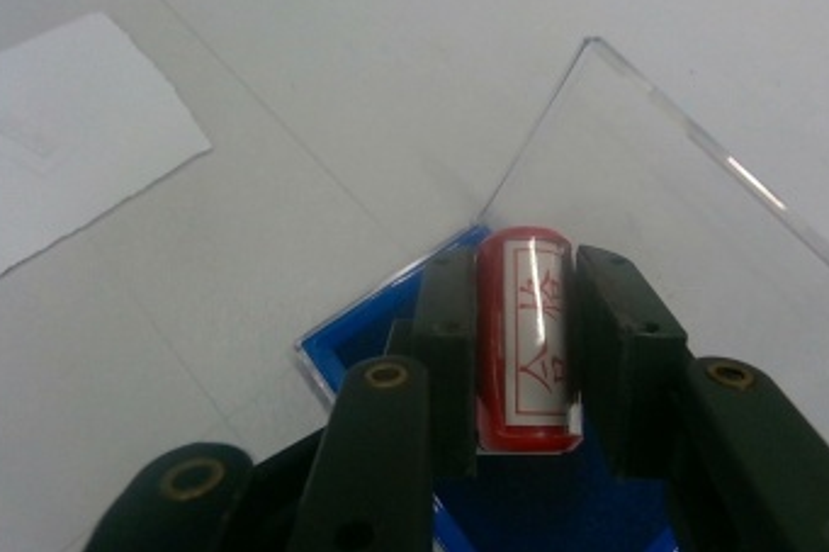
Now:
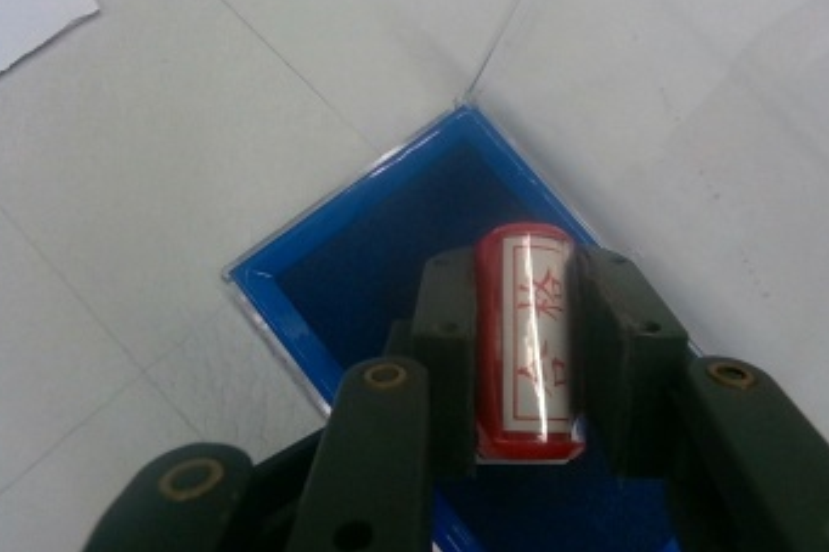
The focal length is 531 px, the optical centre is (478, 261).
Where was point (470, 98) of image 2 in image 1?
[482, 219]
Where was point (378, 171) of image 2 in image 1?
[412, 272]
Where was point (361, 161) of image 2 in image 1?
[399, 264]
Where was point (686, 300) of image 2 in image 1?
hidden
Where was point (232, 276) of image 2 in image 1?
[302, 345]
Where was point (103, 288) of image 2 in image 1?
[199, 353]
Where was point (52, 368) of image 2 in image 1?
[156, 414]
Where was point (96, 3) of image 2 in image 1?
[209, 143]
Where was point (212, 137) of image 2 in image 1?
[288, 242]
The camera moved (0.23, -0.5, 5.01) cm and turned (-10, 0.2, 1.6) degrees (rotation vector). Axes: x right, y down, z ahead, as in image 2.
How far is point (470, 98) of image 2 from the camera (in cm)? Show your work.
In image 1: (482, 219)
Lens distortion: small
With the camera's turn undone = (482, 219) rotated by (10, -0.2, -1.6) degrees = (478, 123)
Disparity in y = 123 - 98 = 25 px
Pixels from centre = 123 - 261 = -138 px
Depth = (focal length * move down - pixels from centre * move ahead) / disparity = (531 * (-0.5) - (-138) * 5.01) / 25 = (-265.5 - (-691.38)) / 25 = 425.88 / 25 = 17.0 cm
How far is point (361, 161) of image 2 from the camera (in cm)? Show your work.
In image 1: (399, 264)
Lens distortion: small
With the camera's turn undone = (399, 264) rotated by (10, -0.2, -1.6) degrees = (395, 173)
Disparity in x = 395 - 361 = 34 px
Pixels from centre = 395 - 478 = -83 px
Depth = (focal length * move right - pixels from centre * move ahead) / disparity = (531 * 0.23 - (-83) * 5.01) / 34 = (122.13 - (-415.83)) / 34 = 537.96 / 34 = 15.8 cm
